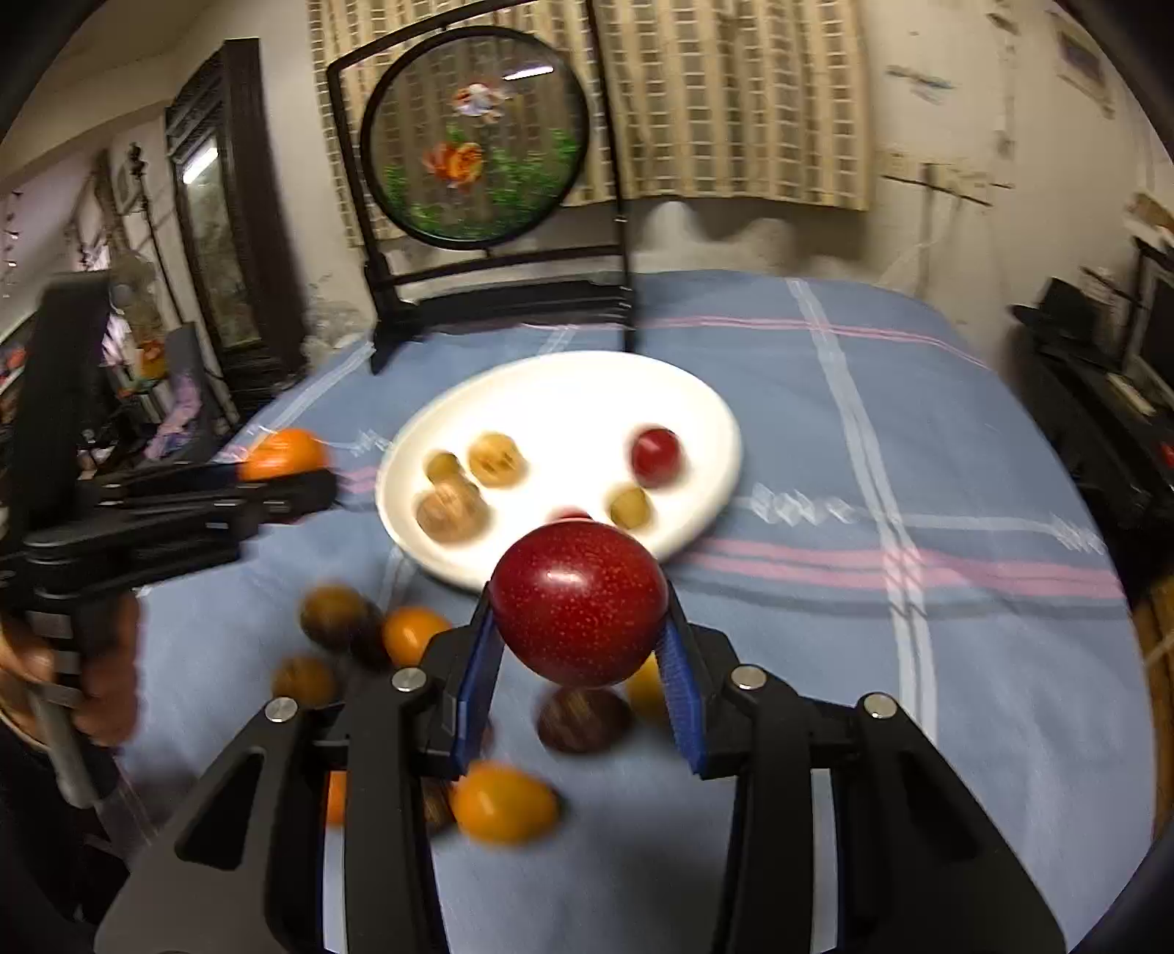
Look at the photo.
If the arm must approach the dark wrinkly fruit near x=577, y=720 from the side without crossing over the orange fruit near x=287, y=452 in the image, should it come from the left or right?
right
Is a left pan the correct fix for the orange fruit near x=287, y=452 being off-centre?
yes
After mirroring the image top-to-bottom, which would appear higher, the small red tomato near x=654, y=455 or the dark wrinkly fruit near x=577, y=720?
the dark wrinkly fruit
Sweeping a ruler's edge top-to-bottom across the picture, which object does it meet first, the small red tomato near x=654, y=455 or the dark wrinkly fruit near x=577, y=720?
the small red tomato
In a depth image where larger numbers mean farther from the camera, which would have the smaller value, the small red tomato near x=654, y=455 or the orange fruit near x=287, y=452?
the orange fruit
